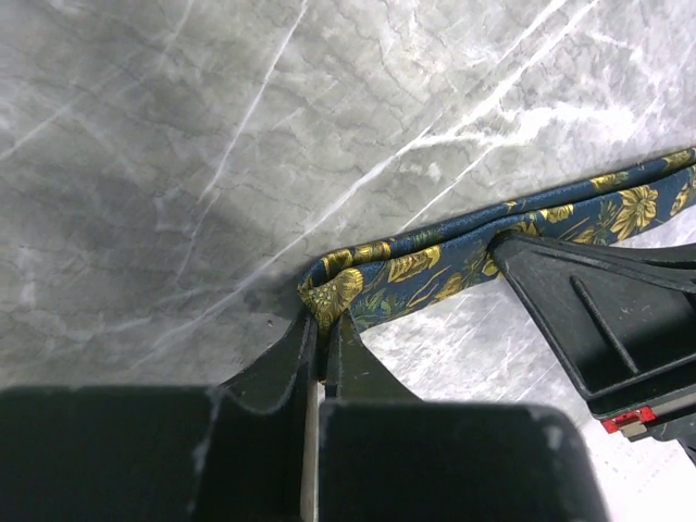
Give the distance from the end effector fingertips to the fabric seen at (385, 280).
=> around 25 mm
